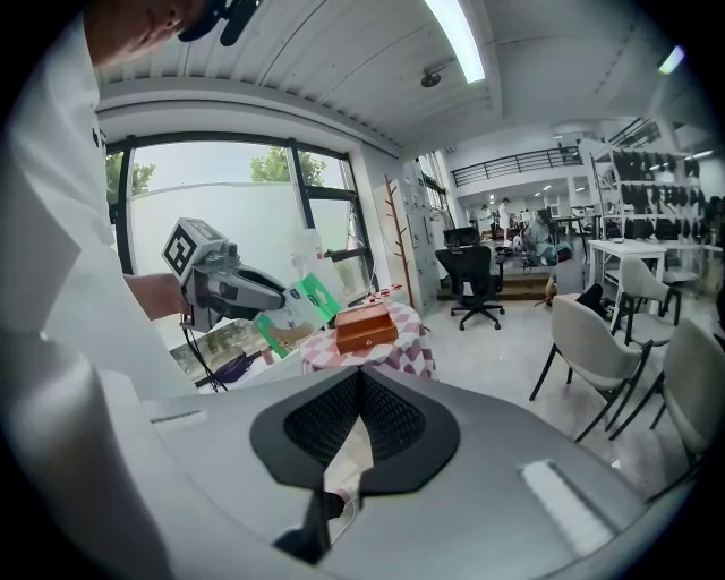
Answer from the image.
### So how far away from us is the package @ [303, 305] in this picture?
0.23m

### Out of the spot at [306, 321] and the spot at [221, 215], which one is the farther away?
the spot at [221, 215]

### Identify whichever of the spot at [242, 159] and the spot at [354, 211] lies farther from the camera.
the spot at [354, 211]

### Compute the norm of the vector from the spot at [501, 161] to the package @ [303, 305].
8.37m

